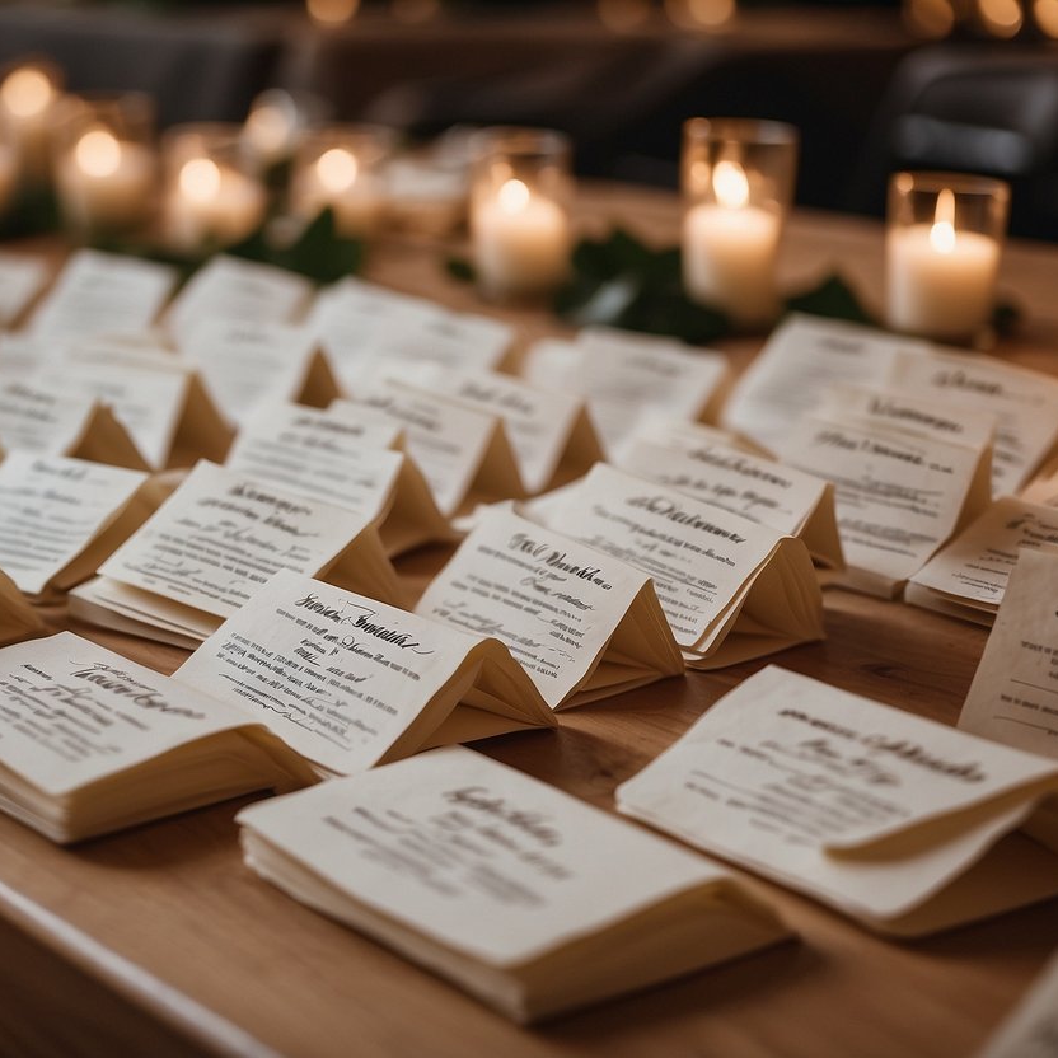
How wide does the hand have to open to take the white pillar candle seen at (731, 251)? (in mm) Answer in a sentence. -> The breadth of the white pillar candle seen at (731, 251) is about 37 millimetres.
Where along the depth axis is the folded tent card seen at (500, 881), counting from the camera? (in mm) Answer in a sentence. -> Along the camera's viewing axis, the folded tent card seen at (500, 881) is 597 millimetres out.
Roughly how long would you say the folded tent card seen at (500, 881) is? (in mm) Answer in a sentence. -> The maximum extent of the folded tent card seen at (500, 881) is roughly 133 millimetres.
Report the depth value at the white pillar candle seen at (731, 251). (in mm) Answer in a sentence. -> The distance between the camera and the white pillar candle seen at (731, 251) comes out to 955 millimetres.
